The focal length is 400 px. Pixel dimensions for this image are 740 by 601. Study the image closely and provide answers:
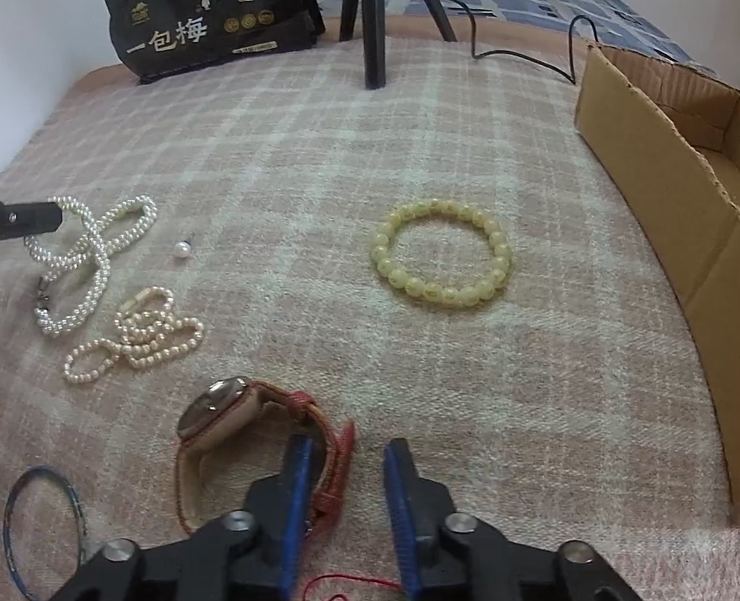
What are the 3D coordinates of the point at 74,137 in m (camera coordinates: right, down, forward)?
(-0.318, -0.193, 0.318)

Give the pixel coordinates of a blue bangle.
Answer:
[42, 533]

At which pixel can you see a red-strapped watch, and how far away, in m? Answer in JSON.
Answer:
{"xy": [237, 417], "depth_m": 0.117}

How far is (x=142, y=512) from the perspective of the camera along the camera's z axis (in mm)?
114

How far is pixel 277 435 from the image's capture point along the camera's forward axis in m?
0.129

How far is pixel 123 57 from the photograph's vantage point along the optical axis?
33.6 centimetres

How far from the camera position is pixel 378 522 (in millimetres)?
110

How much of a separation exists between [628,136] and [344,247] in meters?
0.157

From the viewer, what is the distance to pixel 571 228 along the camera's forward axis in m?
0.171

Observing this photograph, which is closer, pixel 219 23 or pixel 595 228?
pixel 595 228

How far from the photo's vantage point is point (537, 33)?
34.4cm

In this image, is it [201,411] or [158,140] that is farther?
[158,140]

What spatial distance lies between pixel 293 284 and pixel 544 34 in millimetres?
418

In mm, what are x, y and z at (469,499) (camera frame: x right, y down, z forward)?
(33, 62, 111)

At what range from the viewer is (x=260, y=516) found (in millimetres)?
73

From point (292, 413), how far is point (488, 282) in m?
0.090

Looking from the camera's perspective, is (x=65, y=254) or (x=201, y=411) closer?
(x=201, y=411)

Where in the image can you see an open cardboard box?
(724, 257)

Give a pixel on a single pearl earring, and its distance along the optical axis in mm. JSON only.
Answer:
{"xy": [183, 249], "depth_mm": 182}

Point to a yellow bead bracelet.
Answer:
(439,254)

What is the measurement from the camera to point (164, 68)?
0.353 metres

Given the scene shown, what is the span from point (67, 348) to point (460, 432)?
19.2 centimetres
